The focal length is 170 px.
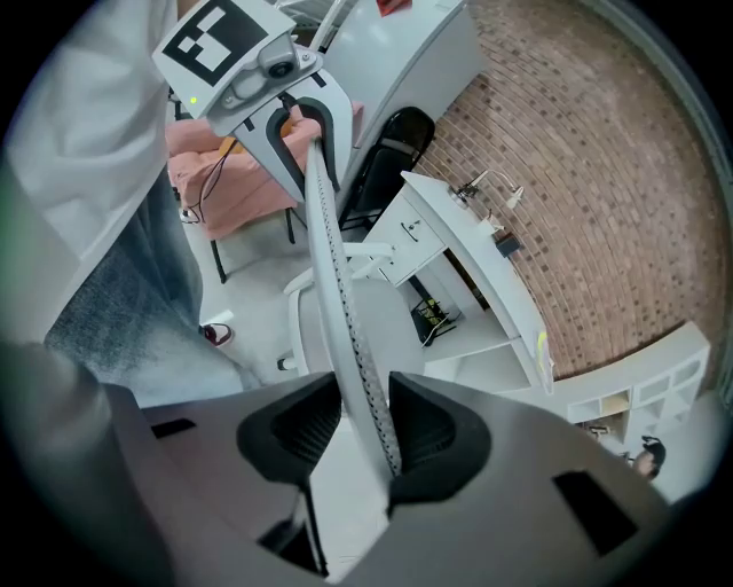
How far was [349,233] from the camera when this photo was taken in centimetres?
138.5

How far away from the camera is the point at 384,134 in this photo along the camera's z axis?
65.0cm

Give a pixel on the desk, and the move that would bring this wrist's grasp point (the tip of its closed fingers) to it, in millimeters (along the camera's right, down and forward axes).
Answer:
(457, 245), offset (370, -224, 536)

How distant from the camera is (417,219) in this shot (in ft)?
2.371

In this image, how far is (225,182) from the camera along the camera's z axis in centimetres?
43.8

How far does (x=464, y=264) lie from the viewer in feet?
2.154

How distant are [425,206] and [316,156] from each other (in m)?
0.650

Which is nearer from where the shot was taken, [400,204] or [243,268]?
[400,204]

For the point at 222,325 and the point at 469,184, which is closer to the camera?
the point at 222,325

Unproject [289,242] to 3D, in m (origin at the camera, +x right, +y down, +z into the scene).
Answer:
(-0.534, -0.308, 1.087)

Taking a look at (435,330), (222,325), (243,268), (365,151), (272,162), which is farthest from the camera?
(435,330)

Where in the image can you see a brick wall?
(597,173)

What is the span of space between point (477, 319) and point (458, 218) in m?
0.729

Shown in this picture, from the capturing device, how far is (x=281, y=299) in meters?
0.909

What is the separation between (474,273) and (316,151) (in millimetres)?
701

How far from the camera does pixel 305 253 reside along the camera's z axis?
1.115 metres

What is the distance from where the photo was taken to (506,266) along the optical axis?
2.712ft

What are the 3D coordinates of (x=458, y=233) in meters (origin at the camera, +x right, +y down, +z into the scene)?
(0.367, -0.221, 0.633)

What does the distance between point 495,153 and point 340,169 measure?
1.217 metres
